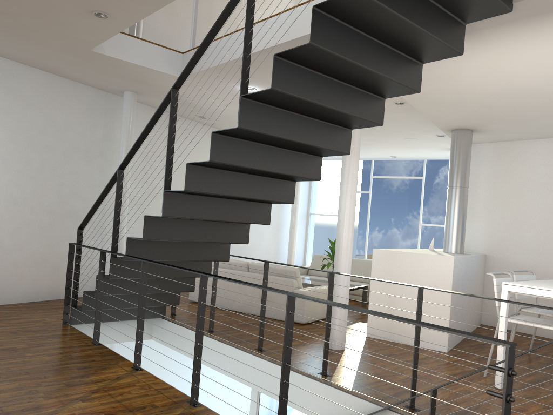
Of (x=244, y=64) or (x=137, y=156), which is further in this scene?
(x=137, y=156)

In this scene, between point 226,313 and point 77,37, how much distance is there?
302cm

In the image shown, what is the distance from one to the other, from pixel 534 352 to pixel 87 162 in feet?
16.6

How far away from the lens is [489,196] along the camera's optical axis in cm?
580

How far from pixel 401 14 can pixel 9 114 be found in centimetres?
406

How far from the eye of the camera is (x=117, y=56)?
438 cm

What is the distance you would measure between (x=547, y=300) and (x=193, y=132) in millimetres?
4981

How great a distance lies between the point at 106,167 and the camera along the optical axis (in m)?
5.69

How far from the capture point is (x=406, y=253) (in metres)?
4.43

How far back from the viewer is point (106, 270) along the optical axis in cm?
578

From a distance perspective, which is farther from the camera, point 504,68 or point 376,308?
point 376,308

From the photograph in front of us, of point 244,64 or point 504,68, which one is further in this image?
point 504,68

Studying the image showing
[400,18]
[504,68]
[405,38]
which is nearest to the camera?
[400,18]

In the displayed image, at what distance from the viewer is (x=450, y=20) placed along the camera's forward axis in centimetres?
248

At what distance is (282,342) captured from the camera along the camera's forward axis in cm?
409

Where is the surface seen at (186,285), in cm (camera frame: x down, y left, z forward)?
(59, 82, 433)

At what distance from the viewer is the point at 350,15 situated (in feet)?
7.26

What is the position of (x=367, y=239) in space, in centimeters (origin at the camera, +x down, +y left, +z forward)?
(37, -177, 930)

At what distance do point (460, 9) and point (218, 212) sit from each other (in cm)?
191

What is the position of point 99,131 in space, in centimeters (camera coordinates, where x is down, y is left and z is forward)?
(-103, 206, 557)

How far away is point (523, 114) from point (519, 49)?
1690 millimetres

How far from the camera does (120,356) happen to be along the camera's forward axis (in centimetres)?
333

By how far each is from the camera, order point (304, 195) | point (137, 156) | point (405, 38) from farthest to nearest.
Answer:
point (304, 195), point (137, 156), point (405, 38)
